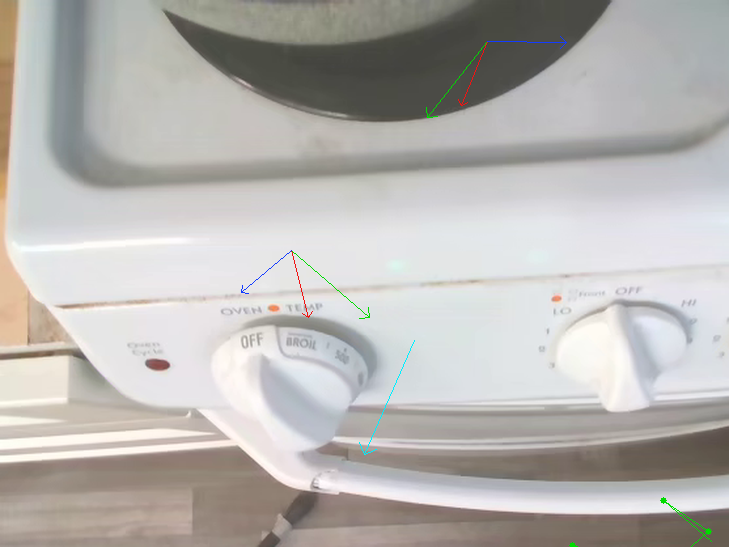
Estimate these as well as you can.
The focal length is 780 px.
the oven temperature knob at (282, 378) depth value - 29.5 centimeters
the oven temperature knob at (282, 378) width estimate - 4.1 centimeters
